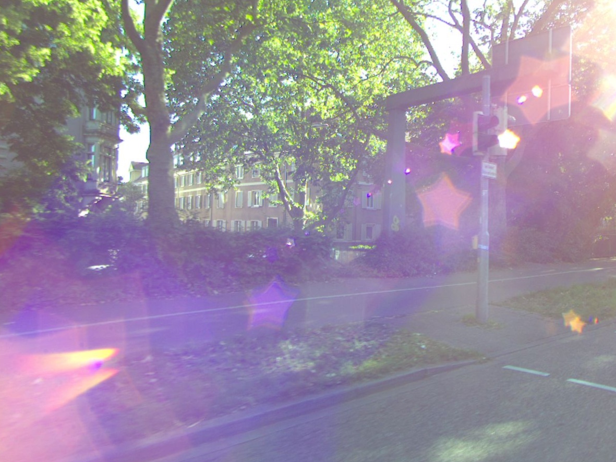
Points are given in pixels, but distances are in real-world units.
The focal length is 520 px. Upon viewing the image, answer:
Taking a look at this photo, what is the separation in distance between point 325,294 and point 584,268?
10057mm

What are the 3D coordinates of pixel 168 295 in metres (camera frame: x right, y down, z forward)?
(-2.32, 1.04, 8.75)

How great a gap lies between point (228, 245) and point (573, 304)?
647cm

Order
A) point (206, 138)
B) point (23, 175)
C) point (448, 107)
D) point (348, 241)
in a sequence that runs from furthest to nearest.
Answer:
point (348, 241) > point (206, 138) > point (23, 175) > point (448, 107)

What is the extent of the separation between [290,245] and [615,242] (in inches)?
902

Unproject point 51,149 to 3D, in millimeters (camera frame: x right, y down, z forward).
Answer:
(-10039, -3075, 20560)

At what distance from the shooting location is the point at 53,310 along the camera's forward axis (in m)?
7.38

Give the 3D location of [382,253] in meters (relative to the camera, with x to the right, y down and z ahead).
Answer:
(1.91, 0.55, 13.25)

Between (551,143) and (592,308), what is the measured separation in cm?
1357

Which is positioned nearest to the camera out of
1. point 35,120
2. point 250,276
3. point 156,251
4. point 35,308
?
point 35,308

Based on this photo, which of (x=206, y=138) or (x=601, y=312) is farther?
(x=206, y=138)

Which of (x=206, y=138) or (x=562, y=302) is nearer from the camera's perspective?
(x=562, y=302)

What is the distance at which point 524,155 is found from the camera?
1855 centimetres

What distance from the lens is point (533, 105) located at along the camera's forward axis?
11.2m

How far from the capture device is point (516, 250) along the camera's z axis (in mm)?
16227

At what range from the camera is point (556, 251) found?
1732 centimetres

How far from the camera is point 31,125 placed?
20.4m

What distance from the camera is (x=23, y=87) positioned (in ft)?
66.3

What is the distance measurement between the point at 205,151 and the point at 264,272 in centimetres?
2163

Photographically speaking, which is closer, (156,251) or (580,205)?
(156,251)

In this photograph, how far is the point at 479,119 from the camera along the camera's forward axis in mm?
7452

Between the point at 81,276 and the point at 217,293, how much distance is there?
2409 millimetres

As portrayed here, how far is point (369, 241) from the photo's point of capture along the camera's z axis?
13620 millimetres
